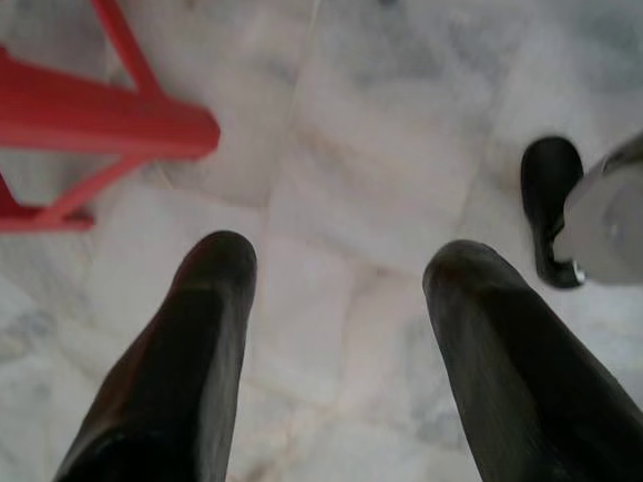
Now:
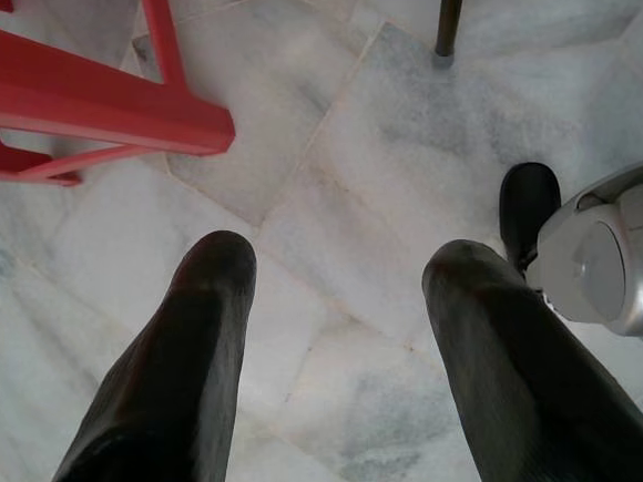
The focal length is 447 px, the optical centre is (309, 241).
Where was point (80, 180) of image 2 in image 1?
[93, 220]
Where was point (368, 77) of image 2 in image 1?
[325, 34]
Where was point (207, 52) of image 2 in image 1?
[175, 63]
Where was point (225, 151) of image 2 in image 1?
[215, 148]
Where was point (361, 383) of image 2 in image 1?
[409, 334]
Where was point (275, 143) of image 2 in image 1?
[258, 125]
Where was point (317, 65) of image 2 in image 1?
[276, 41]
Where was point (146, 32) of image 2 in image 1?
[118, 65]
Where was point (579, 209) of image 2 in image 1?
moved
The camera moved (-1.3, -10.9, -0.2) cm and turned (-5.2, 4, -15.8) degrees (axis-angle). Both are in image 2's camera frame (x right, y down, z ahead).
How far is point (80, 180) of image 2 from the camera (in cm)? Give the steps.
Same point in image 1: (93, 220)
Lens distortion: small
Without the rotation = (93, 220) rotated by (5.2, -4, 15.8) degrees = (70, 112)
Parallax in y = 112 - 180 = -68 px
Pixels from centre = 112 - 241 = -129 px
Depth = (focal length * move down - pixels from centre * move ahead) / parallax = (447 * (-10.9) - (-129) * (-0.2)) / (-68) = (-4872.3 - 25.8) / (-68) = -4898.1 / (-68) = 72.0 cm
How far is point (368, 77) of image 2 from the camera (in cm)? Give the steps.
Same point in image 1: (325, 34)
Lens distortion: small
Without the rotation = (325, 34) rotated by (5.2, -4, 15.8) degrees = (358, -7)
Parallax in y = -7 - 77 = -84 px
Pixels from centre = -7 - 241 = -248 px
Depth = (focal length * move down - pixels from centre * move ahead) / parallax = (447 * (-10.9) - (-248) * (-0.2)) / (-84) = (-4872.3 - 49.6) / (-84) = -4921.9 / (-84) = 58.6 cm
